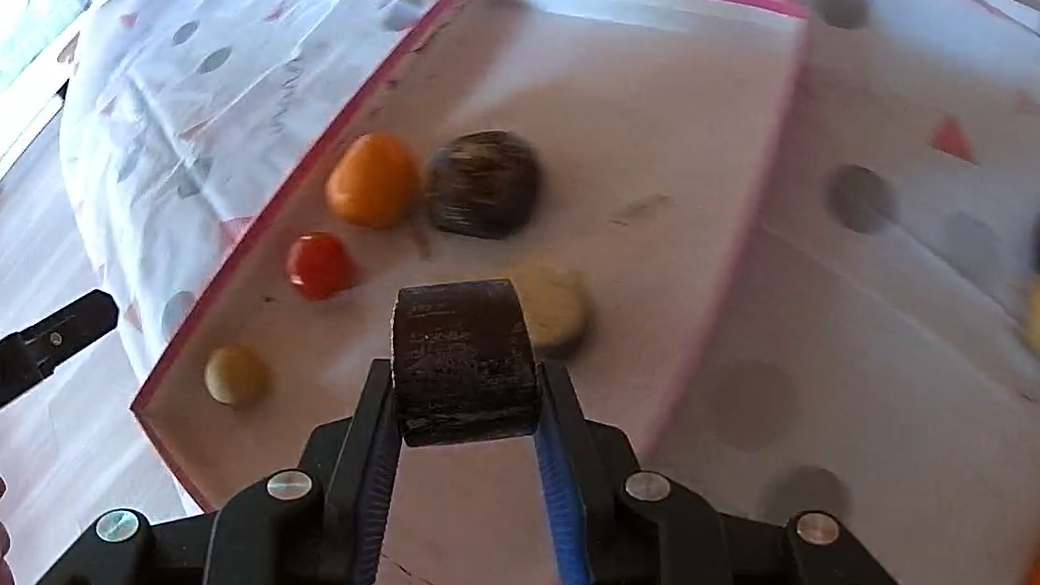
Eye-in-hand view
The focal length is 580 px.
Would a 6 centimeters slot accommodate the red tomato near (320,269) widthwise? Yes.
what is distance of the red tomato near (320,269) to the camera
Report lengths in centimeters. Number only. 23.1
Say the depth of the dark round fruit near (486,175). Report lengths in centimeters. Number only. 22.0
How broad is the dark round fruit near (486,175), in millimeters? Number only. 45
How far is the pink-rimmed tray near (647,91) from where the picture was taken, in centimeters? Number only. 24.7
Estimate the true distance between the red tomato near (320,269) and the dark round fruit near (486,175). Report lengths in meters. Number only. 0.078
